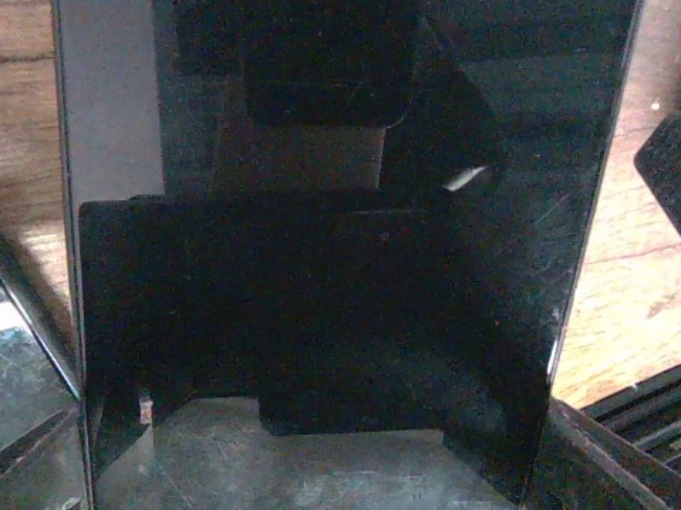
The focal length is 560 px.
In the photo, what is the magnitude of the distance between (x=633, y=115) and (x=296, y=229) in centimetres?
18.0

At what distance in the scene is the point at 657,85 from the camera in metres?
0.206

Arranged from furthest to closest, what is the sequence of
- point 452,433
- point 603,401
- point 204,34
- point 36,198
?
point 603,401 > point 36,198 > point 452,433 > point 204,34

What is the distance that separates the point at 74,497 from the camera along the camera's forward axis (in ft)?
0.276

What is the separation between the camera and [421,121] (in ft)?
0.228

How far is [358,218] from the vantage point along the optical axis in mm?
73

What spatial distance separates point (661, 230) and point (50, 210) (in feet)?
0.781

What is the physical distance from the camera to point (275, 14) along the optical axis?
0.062 metres

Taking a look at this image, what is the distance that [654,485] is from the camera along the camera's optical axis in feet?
0.216

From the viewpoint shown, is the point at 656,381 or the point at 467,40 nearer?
the point at 467,40

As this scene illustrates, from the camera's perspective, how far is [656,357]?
0.951 ft

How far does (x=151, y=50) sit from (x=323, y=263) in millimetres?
34

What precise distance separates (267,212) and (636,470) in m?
0.055

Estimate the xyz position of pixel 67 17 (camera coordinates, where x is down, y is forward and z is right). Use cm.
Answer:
(-2.7, 6.0, -3.1)

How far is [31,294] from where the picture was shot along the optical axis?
12.1cm

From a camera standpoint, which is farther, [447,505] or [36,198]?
[36,198]

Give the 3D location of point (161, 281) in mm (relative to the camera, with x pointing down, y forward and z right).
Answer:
(4, 73, -24)

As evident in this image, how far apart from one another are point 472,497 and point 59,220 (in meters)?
0.104

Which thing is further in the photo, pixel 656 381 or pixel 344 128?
pixel 656 381

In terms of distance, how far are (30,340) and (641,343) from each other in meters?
0.266

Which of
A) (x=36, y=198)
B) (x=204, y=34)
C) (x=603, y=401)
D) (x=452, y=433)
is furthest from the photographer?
(x=603, y=401)

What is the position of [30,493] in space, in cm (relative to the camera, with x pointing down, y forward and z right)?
(3.1, 7.1, -4.1)

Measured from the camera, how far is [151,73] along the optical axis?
63 mm
